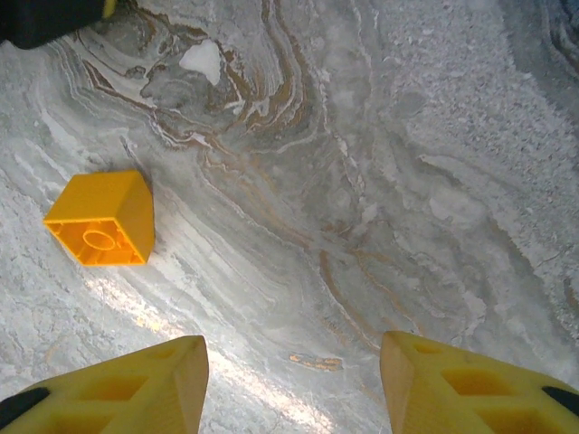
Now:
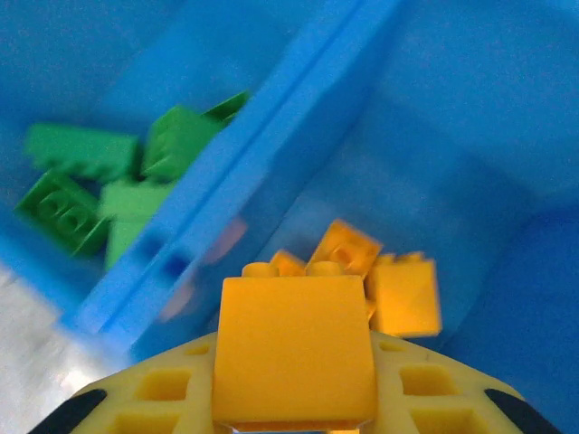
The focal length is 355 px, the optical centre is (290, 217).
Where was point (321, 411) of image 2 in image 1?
moved
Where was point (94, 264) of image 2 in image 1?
out of view
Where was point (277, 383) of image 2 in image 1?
moved
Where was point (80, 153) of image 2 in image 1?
out of view
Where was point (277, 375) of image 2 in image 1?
moved
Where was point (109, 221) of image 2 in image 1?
out of view
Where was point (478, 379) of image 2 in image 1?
on the gripper
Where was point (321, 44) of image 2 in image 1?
out of view
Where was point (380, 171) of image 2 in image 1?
out of view
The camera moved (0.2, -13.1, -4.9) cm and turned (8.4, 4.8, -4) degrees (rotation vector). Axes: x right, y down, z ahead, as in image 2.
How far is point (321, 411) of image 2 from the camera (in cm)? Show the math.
Match in image 1: it moved, so can't triangulate
Depth by eye ≈ 6.7 cm
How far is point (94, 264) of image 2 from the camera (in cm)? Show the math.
Match in image 1: out of view, so can't triangulate
Depth by eye ≈ 21.4 cm
